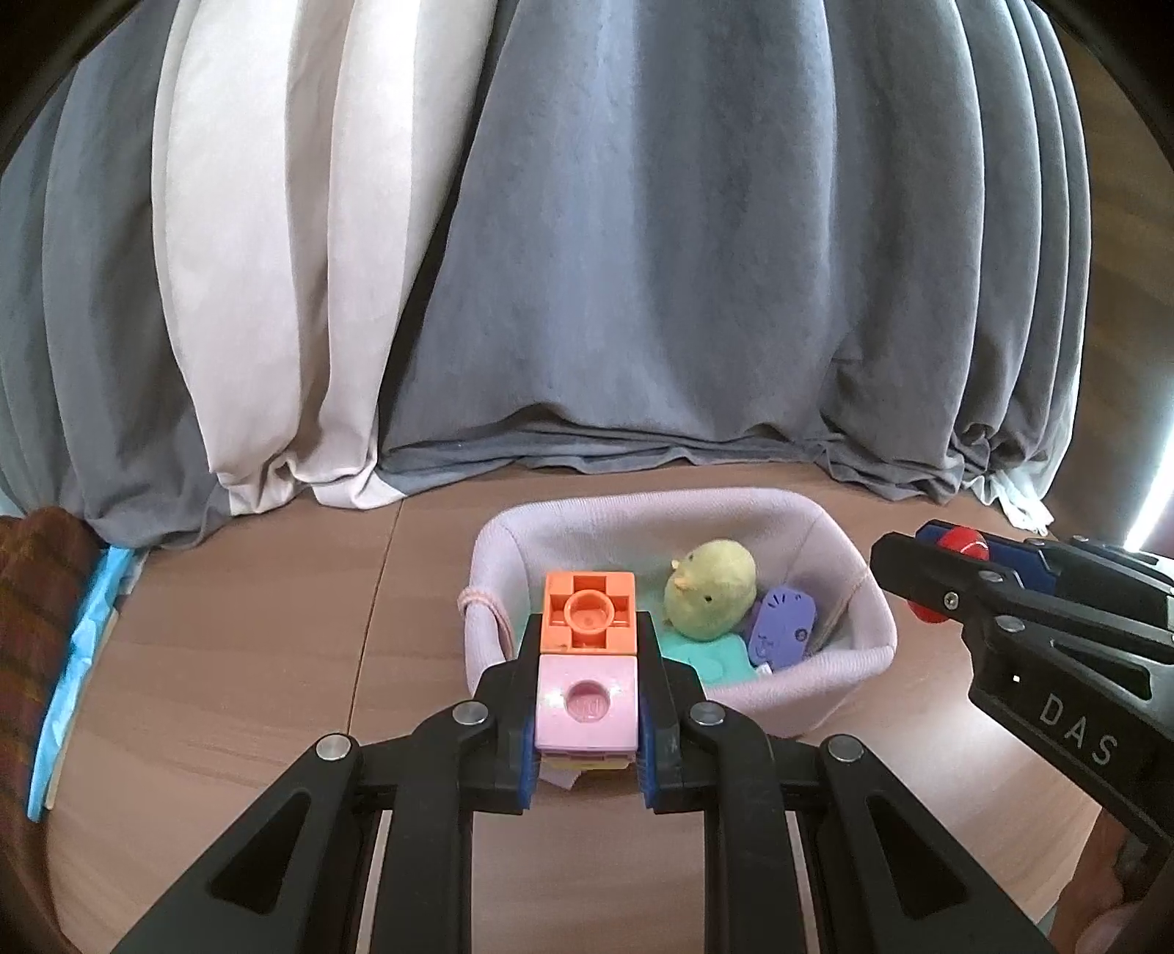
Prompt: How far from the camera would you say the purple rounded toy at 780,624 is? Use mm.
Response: 270mm

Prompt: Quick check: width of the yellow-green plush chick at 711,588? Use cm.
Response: 6cm

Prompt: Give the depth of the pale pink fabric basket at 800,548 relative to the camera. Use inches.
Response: 11in

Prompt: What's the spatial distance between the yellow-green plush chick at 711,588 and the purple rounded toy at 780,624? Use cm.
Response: 7cm

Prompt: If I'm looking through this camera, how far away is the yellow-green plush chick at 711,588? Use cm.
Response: 25cm

